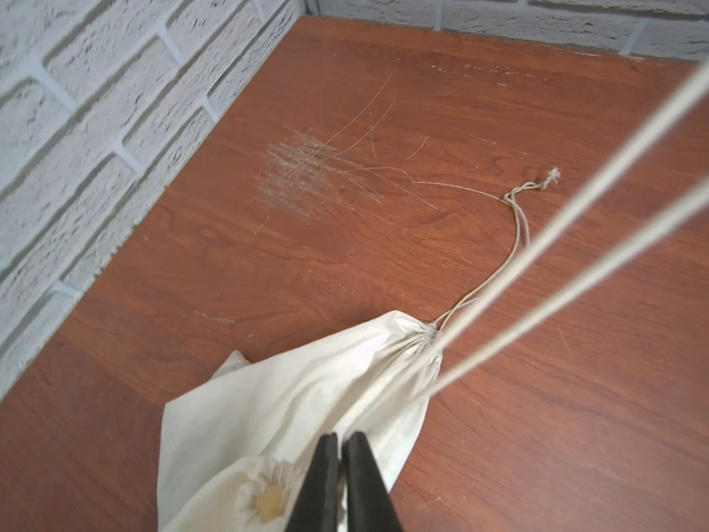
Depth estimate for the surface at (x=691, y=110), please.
34cm
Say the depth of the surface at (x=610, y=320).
27cm
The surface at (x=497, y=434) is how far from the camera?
24cm
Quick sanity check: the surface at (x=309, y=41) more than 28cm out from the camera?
Yes
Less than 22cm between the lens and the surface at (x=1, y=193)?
No
